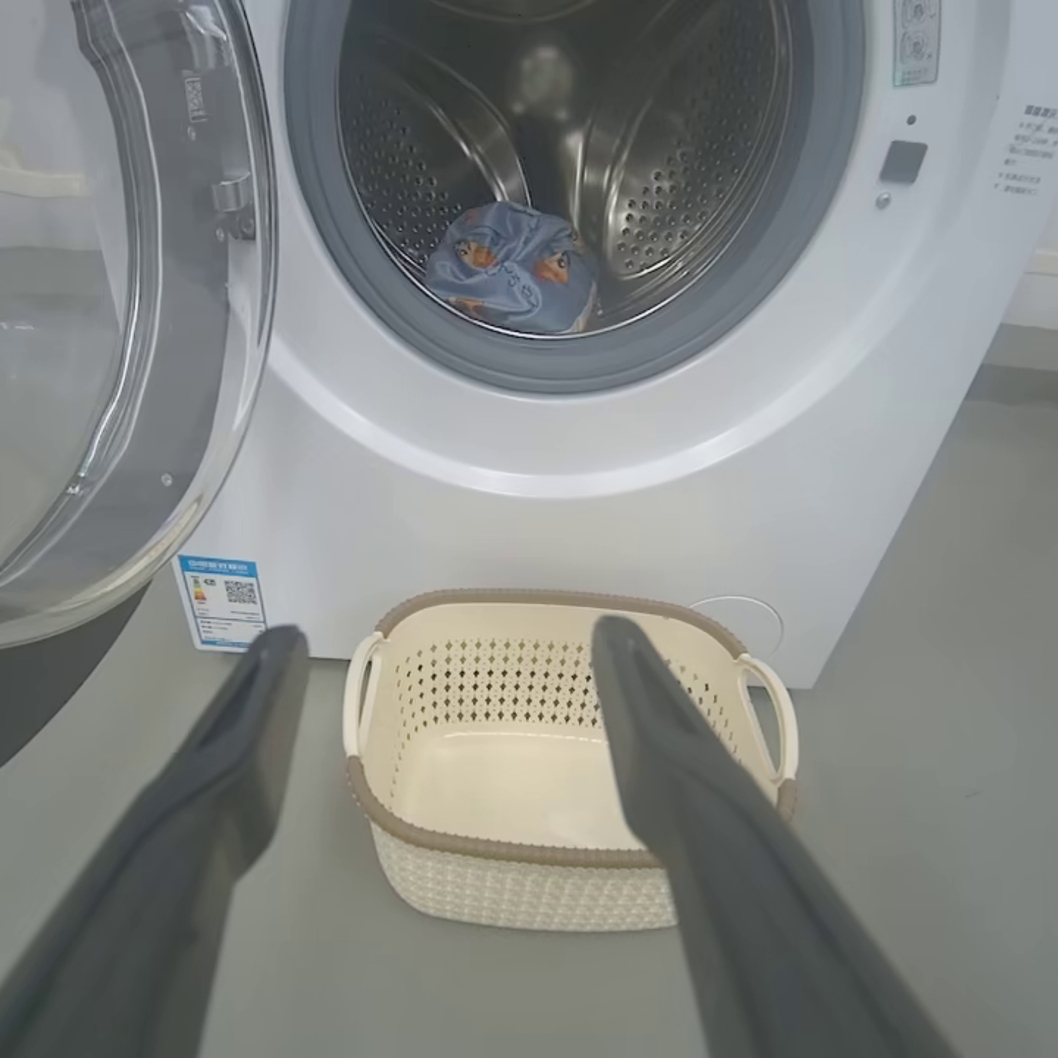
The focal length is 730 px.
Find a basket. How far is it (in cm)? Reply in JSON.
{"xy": [479, 769], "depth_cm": 59.4}
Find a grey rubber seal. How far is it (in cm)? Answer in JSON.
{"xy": [591, 362], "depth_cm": 49.4}
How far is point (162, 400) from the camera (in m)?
0.333
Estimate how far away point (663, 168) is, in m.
0.709
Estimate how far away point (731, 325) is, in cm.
47.3
